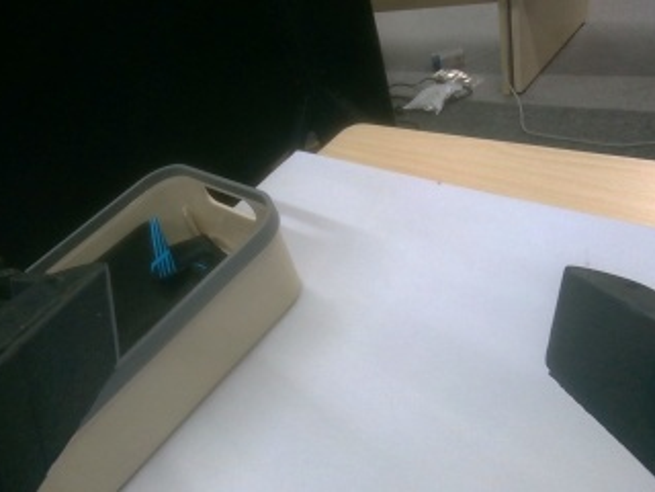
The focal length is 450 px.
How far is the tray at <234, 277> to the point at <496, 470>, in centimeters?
My estimate is 19.2 centimeters.

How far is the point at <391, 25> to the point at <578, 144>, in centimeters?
My estimate is 150.6 centimeters.

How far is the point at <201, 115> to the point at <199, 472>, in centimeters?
My estimate is 114.5 centimeters.

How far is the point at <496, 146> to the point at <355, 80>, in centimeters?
My estimate is 103.3 centimeters.

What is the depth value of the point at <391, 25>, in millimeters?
2528 millimeters from the camera.

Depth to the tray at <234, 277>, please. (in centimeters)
30.3 centimeters or so.

